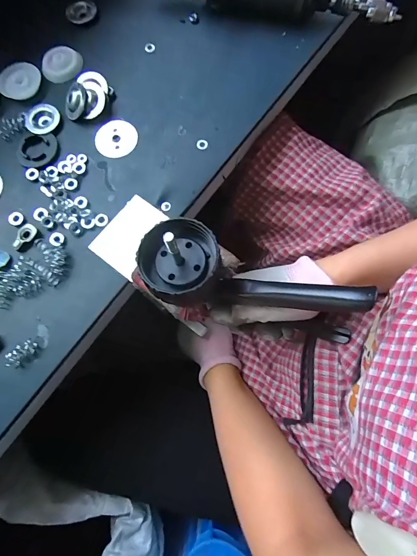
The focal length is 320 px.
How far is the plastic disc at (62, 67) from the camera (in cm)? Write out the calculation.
Edges: (41, 65), (83, 65)
Physical span ≈ 5.0 cm
Span in pixels = 83 - 41 = 42 px
Distance from the camera = focal length * physical span / span in pixels = 320 * 5.0 / 42 = 38.1 cm
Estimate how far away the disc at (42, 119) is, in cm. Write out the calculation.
Edges: (24, 118), (60, 118)
Physical span ≈ 4.1 cm
Span in pixels = 60 - 24 = 36 px
Distance from the camera = focal length * physical span / span in pixels = 320 * 4.1 / 36 = 36.4 cm
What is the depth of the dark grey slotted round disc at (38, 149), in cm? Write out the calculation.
Edges: (17, 151), (58, 151)
Physical span ≈ 4.5 cm
Span in pixels = 58 - 17 = 41 px
Distance from the camera = focal length * physical span / span in pixels = 320 * 4.5 / 41 = 35.1 cm
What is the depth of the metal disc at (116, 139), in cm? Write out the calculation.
Edges: (94, 139), (138, 139)
Physical span ≈ 4.9 cm
Span in pixels = 138 - 94 = 44 px
Distance from the camera = focal length * physical span / span in pixels = 320 * 4.9 / 44 = 35.6 cm
